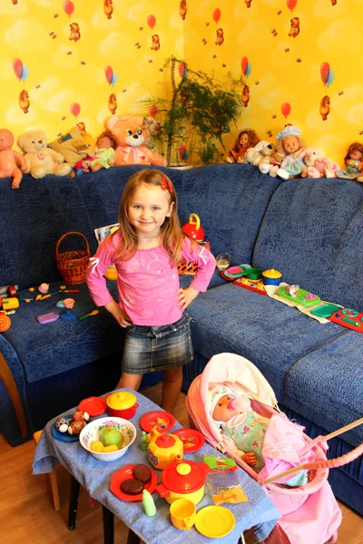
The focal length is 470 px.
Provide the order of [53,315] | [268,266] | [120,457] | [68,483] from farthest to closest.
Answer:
[268,266]
[53,315]
[68,483]
[120,457]

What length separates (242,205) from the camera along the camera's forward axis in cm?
259

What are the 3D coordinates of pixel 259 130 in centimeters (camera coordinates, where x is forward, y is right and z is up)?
(285, 48, 86)

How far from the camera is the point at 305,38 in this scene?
2.46 m

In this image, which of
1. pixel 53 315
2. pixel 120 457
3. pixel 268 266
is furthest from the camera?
pixel 268 266

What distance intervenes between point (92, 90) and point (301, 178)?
4.54 ft

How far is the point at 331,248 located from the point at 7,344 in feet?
4.78

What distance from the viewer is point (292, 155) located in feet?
8.21

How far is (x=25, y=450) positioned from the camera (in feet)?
6.19

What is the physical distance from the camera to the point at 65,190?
252 cm

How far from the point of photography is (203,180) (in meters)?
2.77

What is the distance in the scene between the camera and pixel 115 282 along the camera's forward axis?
2383 millimetres

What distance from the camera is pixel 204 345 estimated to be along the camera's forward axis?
2002 millimetres

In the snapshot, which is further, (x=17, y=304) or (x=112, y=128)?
(x=112, y=128)

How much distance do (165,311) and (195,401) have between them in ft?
1.22

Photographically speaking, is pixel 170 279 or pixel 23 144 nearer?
pixel 170 279

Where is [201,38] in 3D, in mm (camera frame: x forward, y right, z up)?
(3045, 132, 1516)

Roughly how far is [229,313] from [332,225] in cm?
65

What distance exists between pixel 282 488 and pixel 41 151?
2100 millimetres

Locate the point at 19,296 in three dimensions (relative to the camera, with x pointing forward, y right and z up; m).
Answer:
(2.29, -0.79, -0.12)

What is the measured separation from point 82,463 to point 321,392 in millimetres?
799

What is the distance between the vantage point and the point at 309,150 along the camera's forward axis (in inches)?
96.1
